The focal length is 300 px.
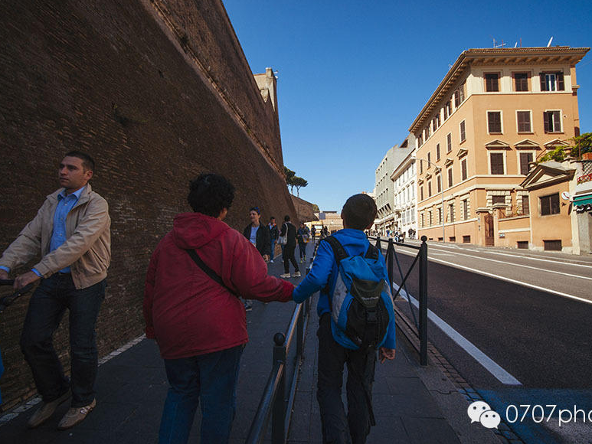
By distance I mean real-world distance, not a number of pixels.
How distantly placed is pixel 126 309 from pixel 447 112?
3889 centimetres

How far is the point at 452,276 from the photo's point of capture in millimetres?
9790

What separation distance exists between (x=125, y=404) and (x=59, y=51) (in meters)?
4.42

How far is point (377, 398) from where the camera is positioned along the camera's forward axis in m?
2.89

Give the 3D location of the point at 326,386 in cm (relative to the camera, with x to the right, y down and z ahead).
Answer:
(21, 110, 200)

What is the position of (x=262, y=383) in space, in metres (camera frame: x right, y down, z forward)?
(-0.35, 1.68, 3.14)

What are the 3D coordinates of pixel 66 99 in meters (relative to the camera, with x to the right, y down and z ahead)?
(-2.96, -1.58, 3.95)

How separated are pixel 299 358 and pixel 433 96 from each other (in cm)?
4023

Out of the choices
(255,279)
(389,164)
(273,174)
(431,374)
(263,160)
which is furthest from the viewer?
(389,164)

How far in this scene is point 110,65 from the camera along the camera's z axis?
17.6 feet

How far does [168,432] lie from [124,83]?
6027 mm

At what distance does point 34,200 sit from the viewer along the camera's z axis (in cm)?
322

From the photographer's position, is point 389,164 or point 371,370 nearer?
point 371,370

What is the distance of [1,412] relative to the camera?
2.60 metres

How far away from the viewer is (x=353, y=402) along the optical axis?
1995 mm

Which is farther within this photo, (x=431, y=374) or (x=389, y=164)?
(x=389, y=164)

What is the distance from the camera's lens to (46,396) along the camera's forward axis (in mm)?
2496

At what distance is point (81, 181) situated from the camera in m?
2.52

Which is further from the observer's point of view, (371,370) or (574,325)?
(574,325)

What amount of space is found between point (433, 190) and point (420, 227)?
717 cm

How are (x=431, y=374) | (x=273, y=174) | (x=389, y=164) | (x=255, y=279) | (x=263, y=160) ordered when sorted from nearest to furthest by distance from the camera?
(x=255, y=279), (x=431, y=374), (x=263, y=160), (x=273, y=174), (x=389, y=164)

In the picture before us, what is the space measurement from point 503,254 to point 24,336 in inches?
860

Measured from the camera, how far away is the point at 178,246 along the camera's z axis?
1.67 meters
